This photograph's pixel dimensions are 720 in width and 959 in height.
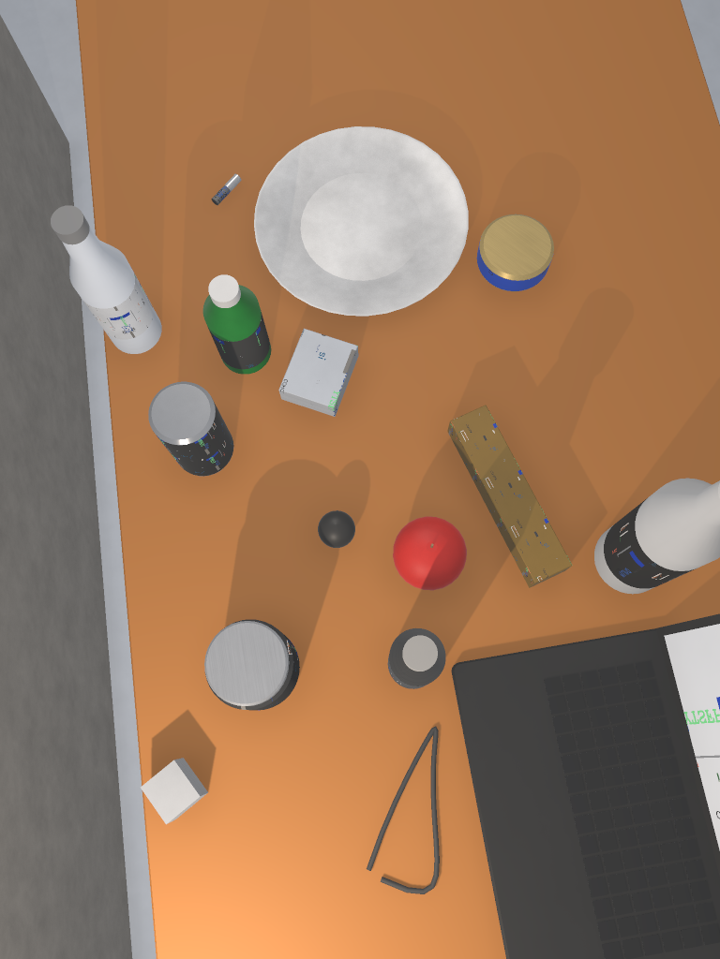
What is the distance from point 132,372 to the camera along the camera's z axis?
3.226 feet

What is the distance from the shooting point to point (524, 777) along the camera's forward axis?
848 mm

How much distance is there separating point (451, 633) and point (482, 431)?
217 mm

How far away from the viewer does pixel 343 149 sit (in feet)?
3.414

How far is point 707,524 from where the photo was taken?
2.245ft

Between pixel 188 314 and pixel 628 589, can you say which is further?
pixel 188 314

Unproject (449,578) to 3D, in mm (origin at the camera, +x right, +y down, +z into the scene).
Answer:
(90, 99, 862)

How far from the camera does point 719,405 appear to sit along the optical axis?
0.960 m

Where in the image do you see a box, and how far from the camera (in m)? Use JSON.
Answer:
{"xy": [508, 496], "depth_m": 0.899}

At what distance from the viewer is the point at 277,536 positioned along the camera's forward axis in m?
0.930

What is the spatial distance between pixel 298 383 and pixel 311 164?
0.956 ft

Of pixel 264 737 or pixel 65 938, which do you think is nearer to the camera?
pixel 264 737

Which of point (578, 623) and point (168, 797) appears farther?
point (578, 623)

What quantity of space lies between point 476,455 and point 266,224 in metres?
0.376

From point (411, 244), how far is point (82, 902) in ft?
3.811

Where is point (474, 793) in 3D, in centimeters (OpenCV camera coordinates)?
(11.4, 31.3, 85.4)

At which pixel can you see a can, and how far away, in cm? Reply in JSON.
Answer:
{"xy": [191, 428], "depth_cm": 83.5}

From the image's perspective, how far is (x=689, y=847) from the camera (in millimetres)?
828

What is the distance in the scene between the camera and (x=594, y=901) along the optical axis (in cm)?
81.7
